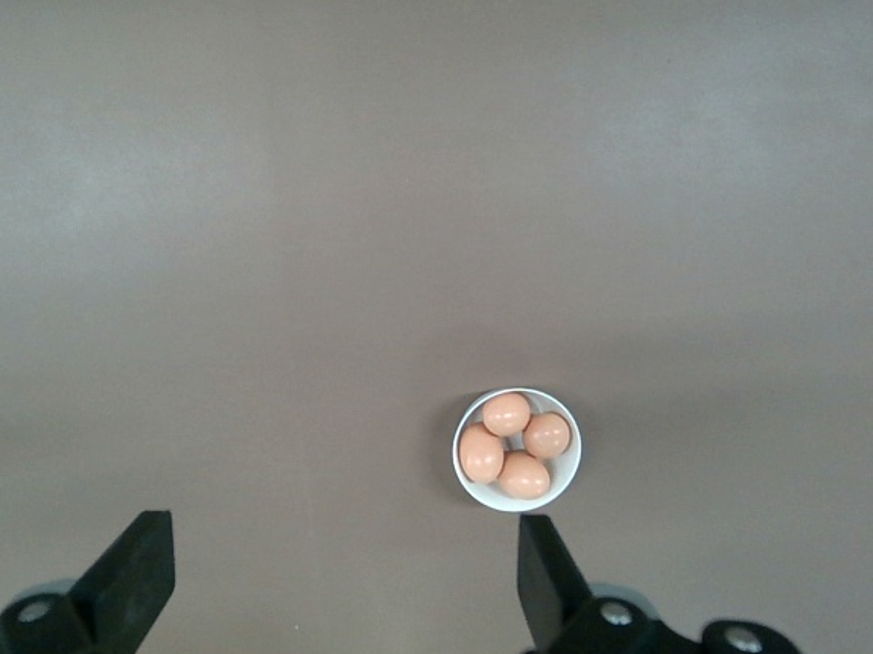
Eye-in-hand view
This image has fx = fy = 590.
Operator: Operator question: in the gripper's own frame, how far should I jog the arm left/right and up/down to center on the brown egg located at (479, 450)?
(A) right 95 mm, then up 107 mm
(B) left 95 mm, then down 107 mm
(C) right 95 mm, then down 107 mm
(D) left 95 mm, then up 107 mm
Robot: (C)
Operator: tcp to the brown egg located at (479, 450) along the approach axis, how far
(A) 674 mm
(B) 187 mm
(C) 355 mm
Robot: (C)
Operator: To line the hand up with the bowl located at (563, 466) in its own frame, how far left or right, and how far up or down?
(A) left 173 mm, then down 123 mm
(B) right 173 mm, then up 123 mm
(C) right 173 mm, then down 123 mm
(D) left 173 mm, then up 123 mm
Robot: (C)
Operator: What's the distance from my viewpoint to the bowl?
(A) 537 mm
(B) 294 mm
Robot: (A)
